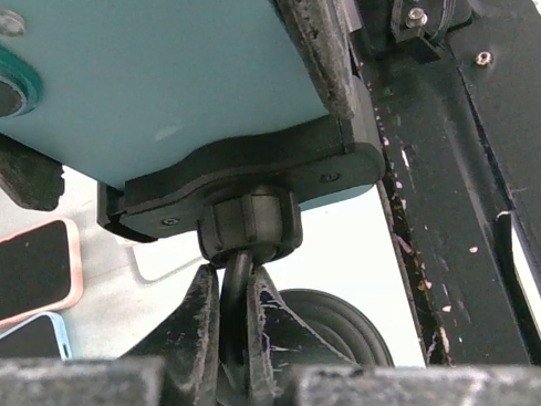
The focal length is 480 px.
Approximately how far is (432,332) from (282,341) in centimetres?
22.3

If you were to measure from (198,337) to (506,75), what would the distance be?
30.1cm

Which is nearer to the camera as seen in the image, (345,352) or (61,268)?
(345,352)

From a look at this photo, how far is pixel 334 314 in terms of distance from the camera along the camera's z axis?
0.970 ft

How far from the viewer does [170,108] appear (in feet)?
0.358

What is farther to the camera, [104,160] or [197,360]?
[104,160]

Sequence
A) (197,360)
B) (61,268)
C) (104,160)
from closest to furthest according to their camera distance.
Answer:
(197,360) < (104,160) < (61,268)

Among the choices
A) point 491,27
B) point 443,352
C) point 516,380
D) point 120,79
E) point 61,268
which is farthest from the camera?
point 61,268

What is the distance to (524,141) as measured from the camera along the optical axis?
0.975 feet

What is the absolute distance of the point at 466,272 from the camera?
28.5 centimetres

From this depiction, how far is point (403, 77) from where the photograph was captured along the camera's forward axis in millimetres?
341

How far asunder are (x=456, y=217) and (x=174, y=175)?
219 millimetres

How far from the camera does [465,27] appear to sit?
0.336 meters

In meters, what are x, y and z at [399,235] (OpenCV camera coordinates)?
(0.082, 0.021, 0.307)

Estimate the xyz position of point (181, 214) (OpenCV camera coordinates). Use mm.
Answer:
(-26, 3, 136)

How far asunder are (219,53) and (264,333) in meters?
0.056

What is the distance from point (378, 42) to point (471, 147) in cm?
10.2

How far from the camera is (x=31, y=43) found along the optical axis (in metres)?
0.086

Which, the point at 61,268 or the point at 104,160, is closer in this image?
the point at 104,160

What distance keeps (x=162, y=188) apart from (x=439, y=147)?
0.766 feet

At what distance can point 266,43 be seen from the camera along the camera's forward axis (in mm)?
95

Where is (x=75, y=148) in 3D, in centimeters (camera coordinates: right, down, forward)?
(-4.9, -1.4, 11.8)

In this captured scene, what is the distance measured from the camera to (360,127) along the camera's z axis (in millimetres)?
116
